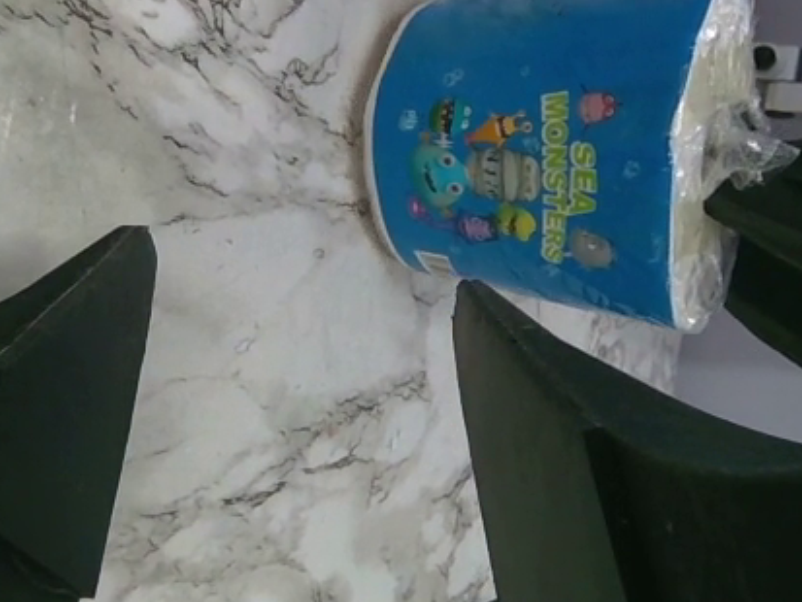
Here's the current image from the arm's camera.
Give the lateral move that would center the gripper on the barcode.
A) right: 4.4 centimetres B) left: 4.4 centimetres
A

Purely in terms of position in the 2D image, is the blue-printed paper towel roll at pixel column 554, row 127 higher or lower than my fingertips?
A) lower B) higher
B

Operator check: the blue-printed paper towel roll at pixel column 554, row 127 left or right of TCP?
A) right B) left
A

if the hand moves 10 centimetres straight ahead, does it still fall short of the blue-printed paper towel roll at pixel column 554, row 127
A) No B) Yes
A

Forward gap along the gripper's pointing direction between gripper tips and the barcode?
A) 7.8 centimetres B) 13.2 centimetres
A

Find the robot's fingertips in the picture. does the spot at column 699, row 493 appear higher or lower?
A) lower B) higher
A

